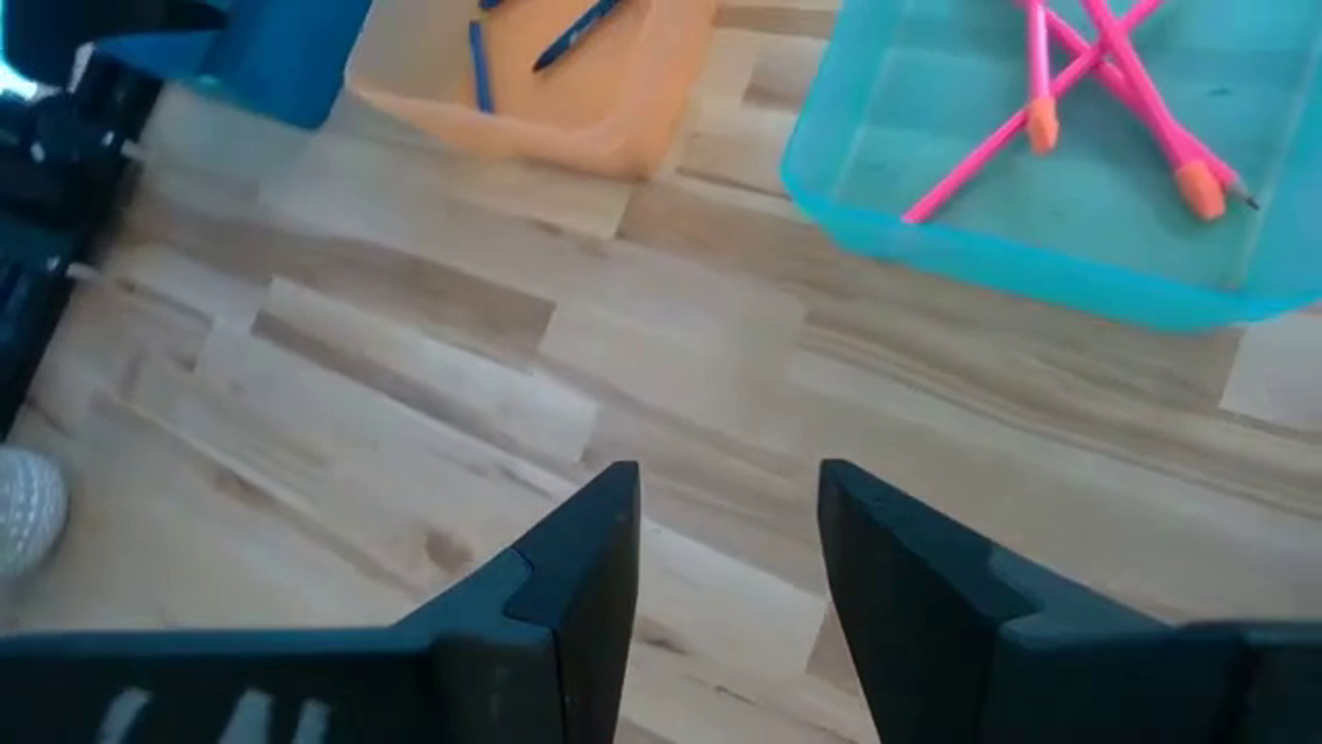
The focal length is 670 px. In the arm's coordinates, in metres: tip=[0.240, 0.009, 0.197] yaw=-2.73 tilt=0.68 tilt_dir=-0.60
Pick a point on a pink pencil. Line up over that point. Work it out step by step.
Pink pencil: at (947, 187)
Spot straight below the gripper: (885, 502)
Gap right in the picture ~ 0.036 m
Gap up in the picture ~ 0.146 m
Picture right, in the arm's axes = (cos(yaw), sin(yaw)) = (cos(-2.73), sin(-2.73)) = (-0.916, -0.400)
Picture up, in the arm's axes = (-sin(yaw), cos(yaw)) = (0.400, -0.916)
Move = gap right * picture right + gap up * picture up = 0.036 * (-0.916, -0.400) + 0.146 * (0.400, -0.916) = (0.025, -0.148) m
New position = tip + move = (0.240, 0.009) + (0.025, -0.148) = (0.265, -0.139) m
Length of the move = sqrt(0.025**2 + (-0.148)**2) = 0.150 m
Lined up before moving (within 0.02 m)? 0.150 >= 0.02, so no
